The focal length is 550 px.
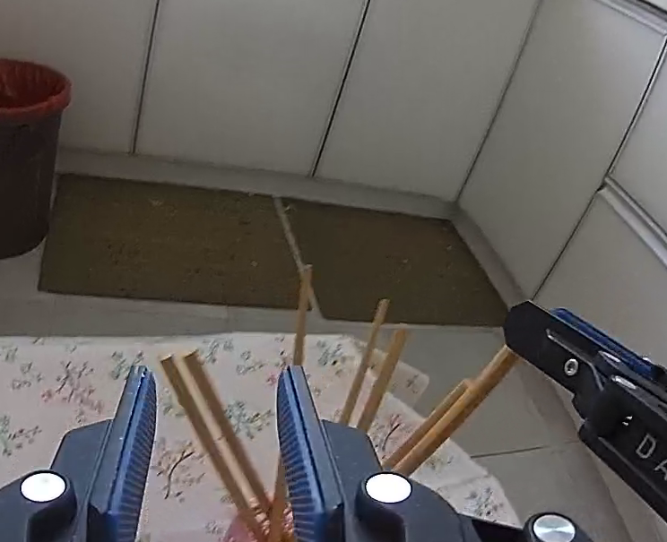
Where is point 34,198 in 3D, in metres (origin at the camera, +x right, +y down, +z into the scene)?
(-0.505, -0.124, 0.838)

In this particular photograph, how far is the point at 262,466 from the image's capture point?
43.9 cm

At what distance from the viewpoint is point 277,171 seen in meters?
1.23

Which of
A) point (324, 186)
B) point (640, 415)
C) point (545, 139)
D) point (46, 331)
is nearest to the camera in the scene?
point (640, 415)

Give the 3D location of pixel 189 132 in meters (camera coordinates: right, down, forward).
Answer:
(-0.294, -0.290, 1.098)

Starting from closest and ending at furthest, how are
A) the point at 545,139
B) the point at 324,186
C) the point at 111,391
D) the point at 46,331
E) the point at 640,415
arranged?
the point at 640,415
the point at 111,391
the point at 46,331
the point at 545,139
the point at 324,186

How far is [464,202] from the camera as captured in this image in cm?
139.1

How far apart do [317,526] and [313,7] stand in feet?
3.49

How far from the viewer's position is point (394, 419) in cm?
52.2

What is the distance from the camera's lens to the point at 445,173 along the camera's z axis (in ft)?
4.44

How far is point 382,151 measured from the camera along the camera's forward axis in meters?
1.26

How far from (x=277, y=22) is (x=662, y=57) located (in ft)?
2.41

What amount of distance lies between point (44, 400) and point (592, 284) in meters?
0.94

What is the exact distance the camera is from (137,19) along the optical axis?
35.61 inches

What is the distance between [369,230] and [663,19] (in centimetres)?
82.2

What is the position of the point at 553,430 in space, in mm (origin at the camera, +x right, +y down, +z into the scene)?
(443, 309, 998)

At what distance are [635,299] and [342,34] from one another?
75.2 cm

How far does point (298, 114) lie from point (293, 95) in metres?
0.05

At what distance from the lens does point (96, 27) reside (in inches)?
34.99

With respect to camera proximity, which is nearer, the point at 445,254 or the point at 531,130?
the point at 531,130

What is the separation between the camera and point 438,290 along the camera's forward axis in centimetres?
122.8

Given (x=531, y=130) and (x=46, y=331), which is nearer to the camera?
(x=46, y=331)

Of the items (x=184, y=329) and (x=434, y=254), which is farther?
(x=434, y=254)
